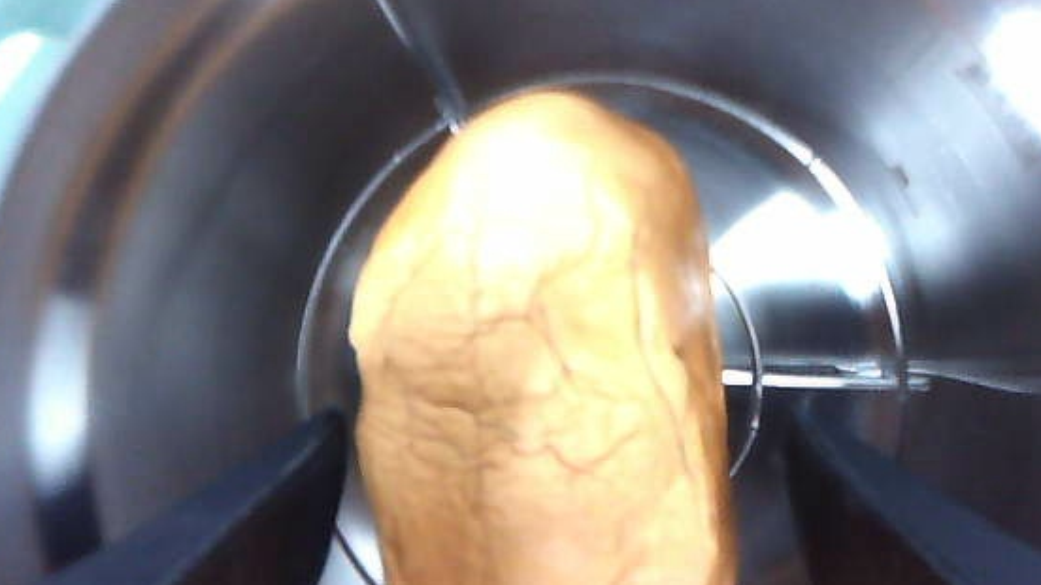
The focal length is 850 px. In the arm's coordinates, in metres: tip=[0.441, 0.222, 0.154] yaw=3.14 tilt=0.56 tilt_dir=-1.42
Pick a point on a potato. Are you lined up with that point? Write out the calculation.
Potato: at (534, 333)
Where the gripper would land: (570, 435)
Offset right in the image ~ -0.002 m
Offset up in the image ~ 0.013 m
Image right, in the arm's axes = (cos(yaw), sin(yaw)) = (cos(3.14), sin(3.14)) = (-1.000, 0.002)
Image up, in the arm's axes = (-sin(yaw), cos(yaw)) = (-0.002, -1.000)
Move = offset right * image right + offset up * image up = -0.002 * (-1.000, 0.002) + 0.013 * (-0.002, -1.000) = (0.002, -0.013) m
New position = tip + move = (0.441, 0.222) + (0.002, -0.013) = (0.443, 0.209) m
Distance to move = sqrt(0.002**2 + (-0.013)**2) = 0.013 m
Lined up (within 0.02 m)? 0.013 < 0.02, so yes
